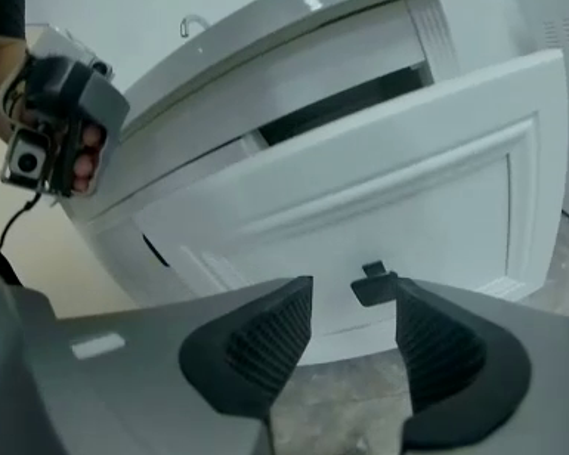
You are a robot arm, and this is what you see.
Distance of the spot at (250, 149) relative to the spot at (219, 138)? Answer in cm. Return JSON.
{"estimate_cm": 4.9}
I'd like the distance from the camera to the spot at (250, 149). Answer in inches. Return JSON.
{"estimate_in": 12.7}
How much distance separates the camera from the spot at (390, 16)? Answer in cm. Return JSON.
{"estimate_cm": 18.3}
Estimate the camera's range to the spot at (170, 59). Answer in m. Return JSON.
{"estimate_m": 0.236}
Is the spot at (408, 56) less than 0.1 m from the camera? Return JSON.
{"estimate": false}
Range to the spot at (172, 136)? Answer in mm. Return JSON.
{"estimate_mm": 330}
